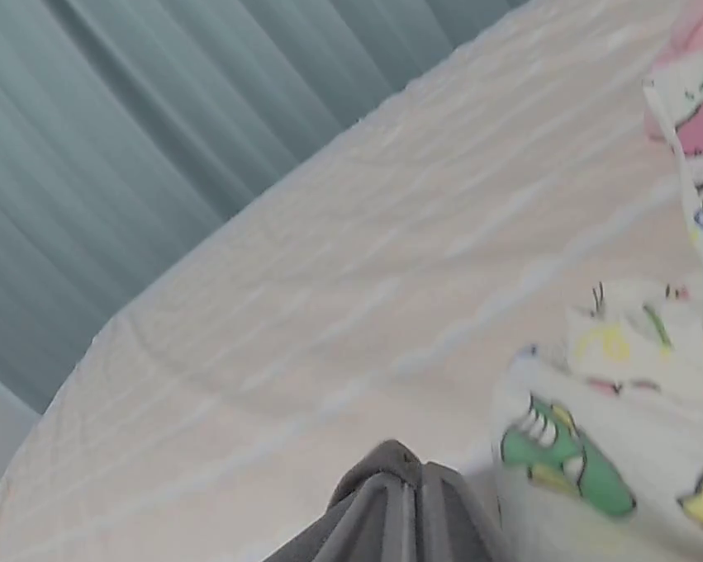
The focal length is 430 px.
What distance is point (597, 448) from the camera at? No need to be exact. Reply in plain English. -> Approximately 10 cm.
does point (267, 245) exceed 40 cm in distance from the camera -> yes
depth from camera for point (546, 79)
No need to be exact. Reply in plain English. -> It's roughly 39 cm from the lens.
How far away from the viewer does point (241, 163) sit? No need to be exact. Reply in plain English. -> It's about 135 cm away.
From the camera, how far is point (448, 255)? No need to be exact. Reply in plain English. -> That's 28 cm.
